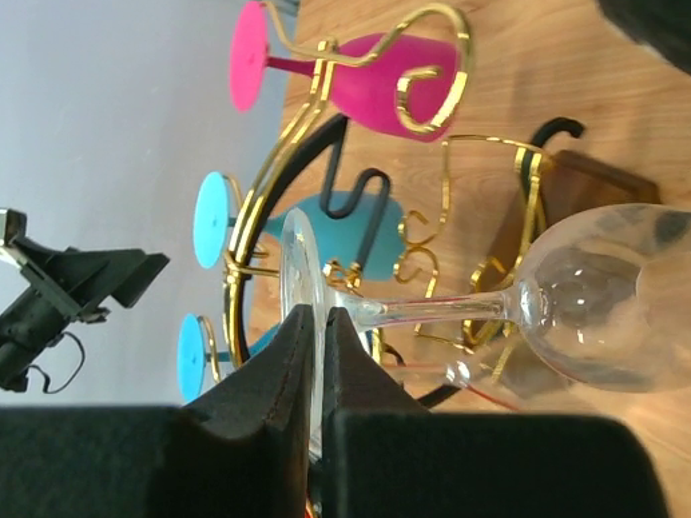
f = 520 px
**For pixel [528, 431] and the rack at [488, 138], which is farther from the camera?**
rack at [488, 138]

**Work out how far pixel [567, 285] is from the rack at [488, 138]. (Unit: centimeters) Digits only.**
37.9

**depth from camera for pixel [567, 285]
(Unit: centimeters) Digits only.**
17.8

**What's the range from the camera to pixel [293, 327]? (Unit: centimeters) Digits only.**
12.3

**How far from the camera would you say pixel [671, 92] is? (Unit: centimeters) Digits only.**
38.7

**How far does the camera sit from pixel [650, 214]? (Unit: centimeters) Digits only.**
19.2

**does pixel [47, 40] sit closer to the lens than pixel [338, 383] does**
Nope.

